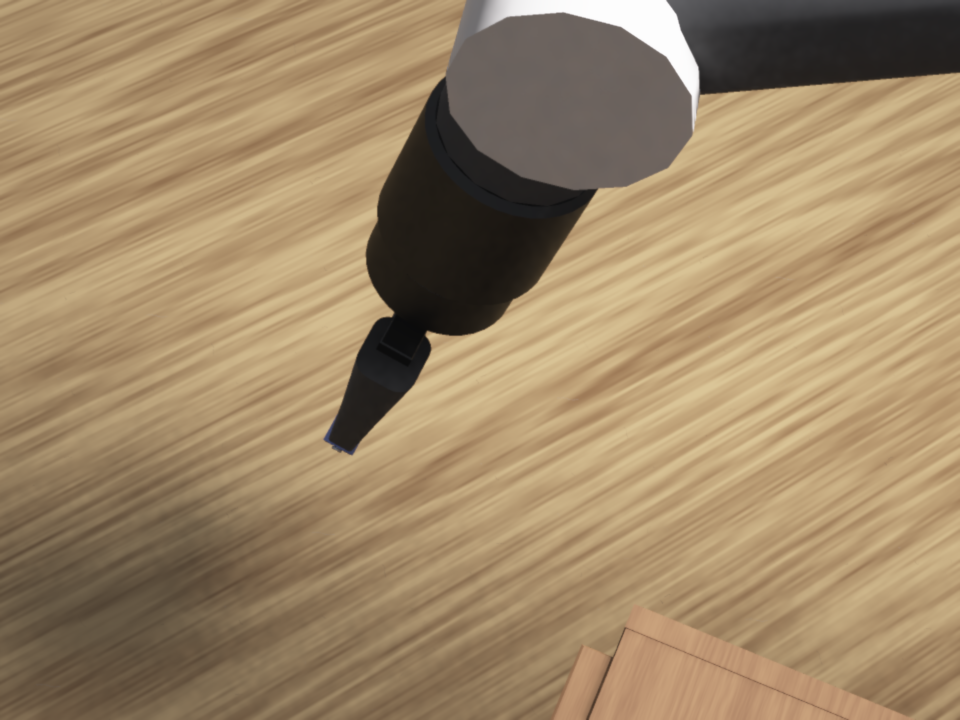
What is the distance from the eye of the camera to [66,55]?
1.26 m

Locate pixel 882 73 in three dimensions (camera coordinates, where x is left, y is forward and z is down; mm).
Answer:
(-127, 712, -90)

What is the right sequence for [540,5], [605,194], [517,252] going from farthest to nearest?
[605,194] → [517,252] → [540,5]

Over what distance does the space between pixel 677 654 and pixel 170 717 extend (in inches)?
13.84

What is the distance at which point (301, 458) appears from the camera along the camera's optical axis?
112.8 centimetres

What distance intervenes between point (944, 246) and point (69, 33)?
1.659 ft

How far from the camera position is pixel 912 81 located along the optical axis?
1.34 m

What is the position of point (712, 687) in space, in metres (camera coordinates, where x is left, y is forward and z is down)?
(-0.078, 0.757, 0.110)

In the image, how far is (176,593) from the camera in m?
1.07

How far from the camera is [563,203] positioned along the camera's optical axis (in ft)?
2.62

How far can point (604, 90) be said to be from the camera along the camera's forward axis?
719 millimetres

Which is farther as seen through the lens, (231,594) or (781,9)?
(231,594)

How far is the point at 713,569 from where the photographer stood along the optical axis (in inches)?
44.26

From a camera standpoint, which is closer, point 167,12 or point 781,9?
point 781,9

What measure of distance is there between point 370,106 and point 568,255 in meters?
0.14

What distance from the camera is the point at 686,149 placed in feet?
4.21

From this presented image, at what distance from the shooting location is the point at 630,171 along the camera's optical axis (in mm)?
747

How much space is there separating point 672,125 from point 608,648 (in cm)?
42.3

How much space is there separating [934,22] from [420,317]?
249mm

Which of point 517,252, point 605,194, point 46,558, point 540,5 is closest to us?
point 540,5

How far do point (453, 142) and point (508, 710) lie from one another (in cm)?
36.7

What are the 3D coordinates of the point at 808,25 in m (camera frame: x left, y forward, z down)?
(-0.102, 0.701, -0.104)

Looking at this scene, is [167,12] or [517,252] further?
[167,12]
